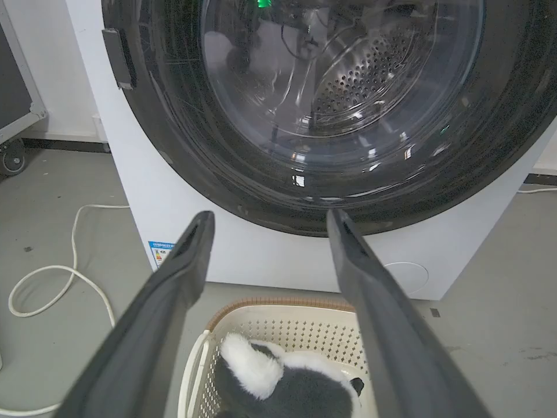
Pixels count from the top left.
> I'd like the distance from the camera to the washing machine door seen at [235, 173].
38.1cm.
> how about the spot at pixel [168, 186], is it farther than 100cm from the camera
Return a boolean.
False
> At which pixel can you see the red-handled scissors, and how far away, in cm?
I'd need a view that shows the red-handled scissors, and this one doesn't.
